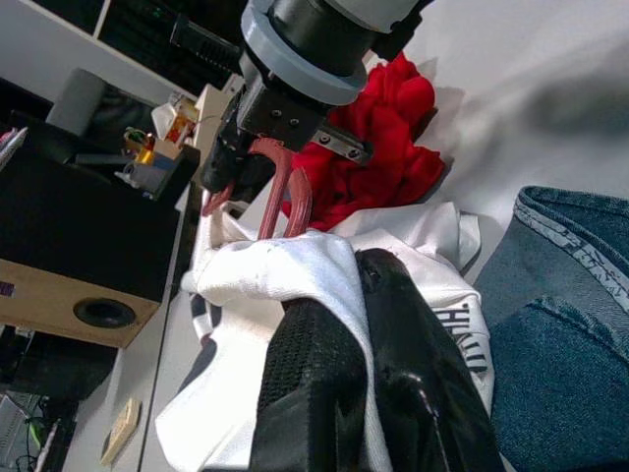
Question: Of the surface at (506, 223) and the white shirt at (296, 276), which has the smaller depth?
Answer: The white shirt at (296, 276), it seems.

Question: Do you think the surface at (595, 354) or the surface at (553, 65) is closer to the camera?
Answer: The surface at (595, 354), it seems.

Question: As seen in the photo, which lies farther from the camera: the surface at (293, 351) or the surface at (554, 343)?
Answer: The surface at (554, 343) is further.

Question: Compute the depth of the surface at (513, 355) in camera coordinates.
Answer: The camera is 163 mm from the surface at (513, 355).

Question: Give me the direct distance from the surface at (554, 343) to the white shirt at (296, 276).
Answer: My estimate is 131 mm.

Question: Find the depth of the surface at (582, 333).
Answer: It's 150 mm away.

